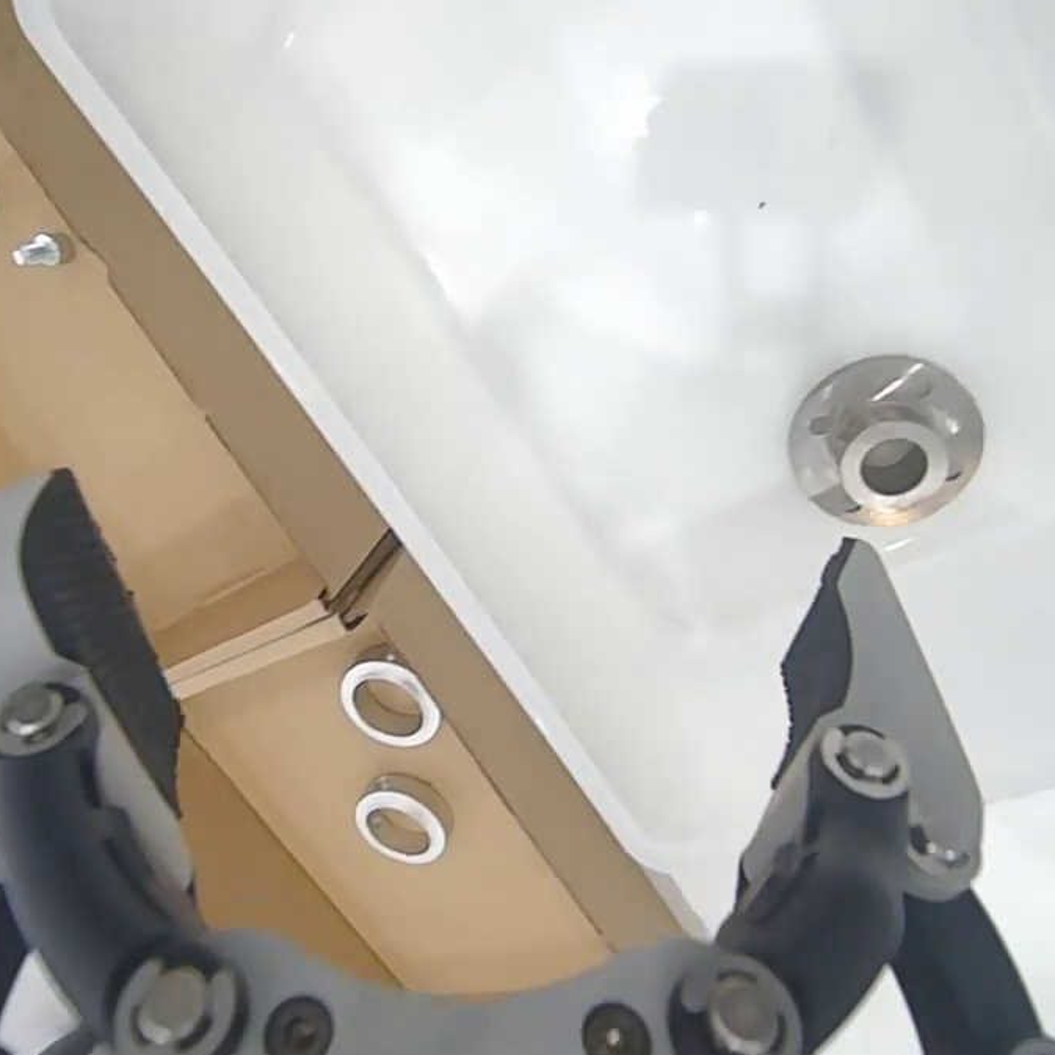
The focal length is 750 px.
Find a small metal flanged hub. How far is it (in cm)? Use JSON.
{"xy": [889, 435], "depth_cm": 21.8}
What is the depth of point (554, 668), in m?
0.319
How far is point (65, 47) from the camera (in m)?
0.172
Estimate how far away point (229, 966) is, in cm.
6.2
